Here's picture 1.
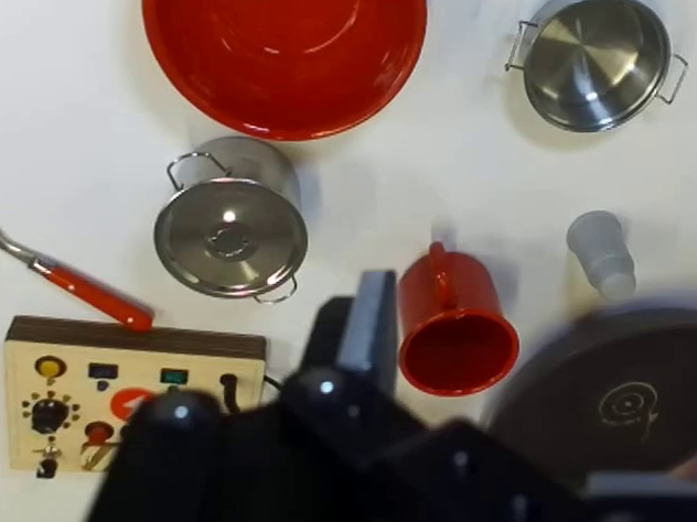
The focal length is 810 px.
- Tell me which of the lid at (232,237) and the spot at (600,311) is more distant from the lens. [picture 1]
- the spot at (600,311)
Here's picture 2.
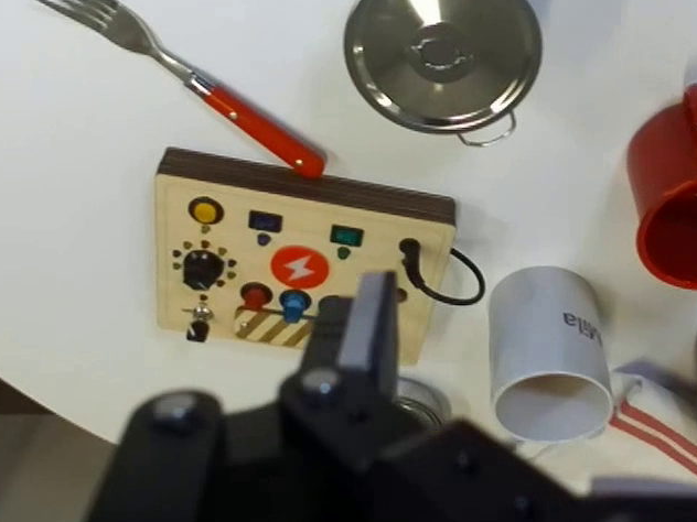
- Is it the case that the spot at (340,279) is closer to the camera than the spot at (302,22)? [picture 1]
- nope
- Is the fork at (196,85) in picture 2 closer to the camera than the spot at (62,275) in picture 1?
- yep
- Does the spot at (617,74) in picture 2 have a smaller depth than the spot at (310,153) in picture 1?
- yep
